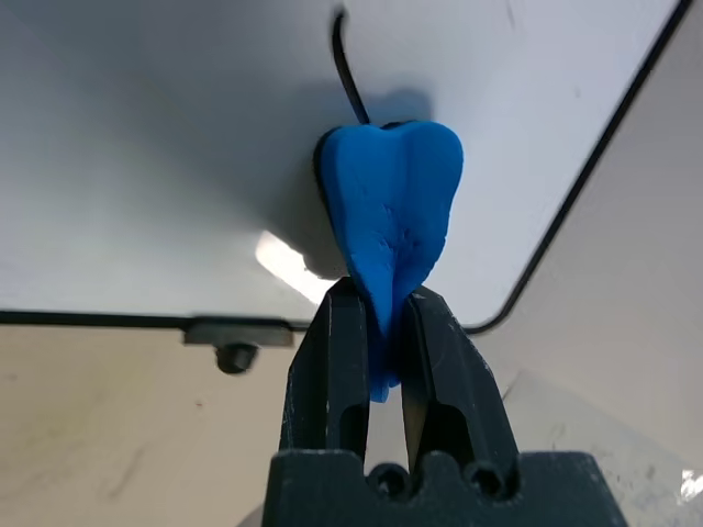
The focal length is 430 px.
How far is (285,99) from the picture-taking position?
102mm

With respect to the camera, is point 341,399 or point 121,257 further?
point 121,257

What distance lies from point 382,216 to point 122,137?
0.204 ft

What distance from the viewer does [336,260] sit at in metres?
0.136

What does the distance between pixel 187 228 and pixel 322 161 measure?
0.041 metres

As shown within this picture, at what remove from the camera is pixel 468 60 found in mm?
110

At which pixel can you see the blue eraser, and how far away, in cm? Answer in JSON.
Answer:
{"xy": [393, 213], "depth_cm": 10.4}

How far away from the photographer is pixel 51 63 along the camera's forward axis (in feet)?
0.280

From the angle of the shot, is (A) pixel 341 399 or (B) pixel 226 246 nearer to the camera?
(A) pixel 341 399

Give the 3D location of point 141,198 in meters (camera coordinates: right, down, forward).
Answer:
(-0.050, -0.016, 0.105)

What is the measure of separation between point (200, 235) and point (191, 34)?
0.158ft

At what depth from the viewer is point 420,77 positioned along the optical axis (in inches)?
4.29

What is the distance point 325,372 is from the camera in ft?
0.275

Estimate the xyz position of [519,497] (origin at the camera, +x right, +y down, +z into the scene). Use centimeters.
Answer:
(2.4, 3.3, 6.0)

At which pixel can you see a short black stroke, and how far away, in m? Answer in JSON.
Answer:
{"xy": [343, 64], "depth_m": 0.102}

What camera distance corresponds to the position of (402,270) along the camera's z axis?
109 millimetres

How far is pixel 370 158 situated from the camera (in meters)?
0.099

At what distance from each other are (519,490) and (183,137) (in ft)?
0.316
